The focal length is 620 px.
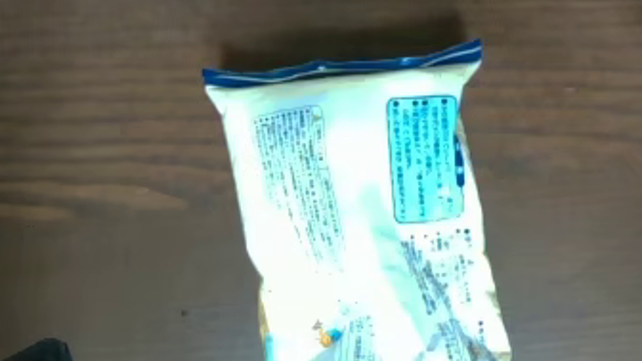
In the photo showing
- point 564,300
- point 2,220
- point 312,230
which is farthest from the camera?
point 2,220

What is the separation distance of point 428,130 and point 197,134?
123 millimetres

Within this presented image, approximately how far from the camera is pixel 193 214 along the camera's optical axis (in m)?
0.33

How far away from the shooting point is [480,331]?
0.29 m

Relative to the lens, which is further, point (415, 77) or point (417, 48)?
point (417, 48)

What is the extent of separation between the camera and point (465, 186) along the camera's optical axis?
11.31 inches

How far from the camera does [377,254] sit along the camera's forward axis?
0.28 m

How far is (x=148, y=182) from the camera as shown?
332 millimetres

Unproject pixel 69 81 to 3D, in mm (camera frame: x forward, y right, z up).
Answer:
(339, -133, 53)

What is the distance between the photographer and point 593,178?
1.026 feet

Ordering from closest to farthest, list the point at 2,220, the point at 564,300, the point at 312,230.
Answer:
the point at 312,230 → the point at 564,300 → the point at 2,220

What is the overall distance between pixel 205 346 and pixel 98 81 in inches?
5.92

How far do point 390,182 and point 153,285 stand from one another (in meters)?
0.14

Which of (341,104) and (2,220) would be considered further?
(2,220)

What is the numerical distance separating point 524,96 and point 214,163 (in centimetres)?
16.6

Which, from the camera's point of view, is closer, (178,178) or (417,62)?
(417,62)

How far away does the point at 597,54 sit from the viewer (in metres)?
0.32

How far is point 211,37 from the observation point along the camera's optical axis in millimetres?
335

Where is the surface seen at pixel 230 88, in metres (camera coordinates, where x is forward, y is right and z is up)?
(0.296, -0.042, 0.043)

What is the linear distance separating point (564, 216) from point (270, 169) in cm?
15.3

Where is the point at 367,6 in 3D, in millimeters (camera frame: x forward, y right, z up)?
(329, 25, 93)

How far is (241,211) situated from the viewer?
0.973 feet
